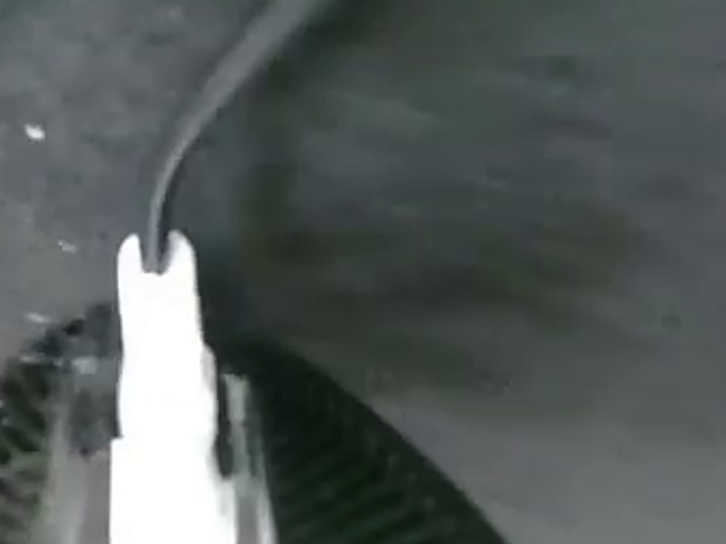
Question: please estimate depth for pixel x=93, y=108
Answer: 102 mm

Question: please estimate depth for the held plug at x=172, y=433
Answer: 115 mm

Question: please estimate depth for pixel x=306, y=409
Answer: 113 mm

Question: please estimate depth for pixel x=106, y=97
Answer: 101 mm

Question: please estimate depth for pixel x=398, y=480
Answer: 102 mm

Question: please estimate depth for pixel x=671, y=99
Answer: 94 mm

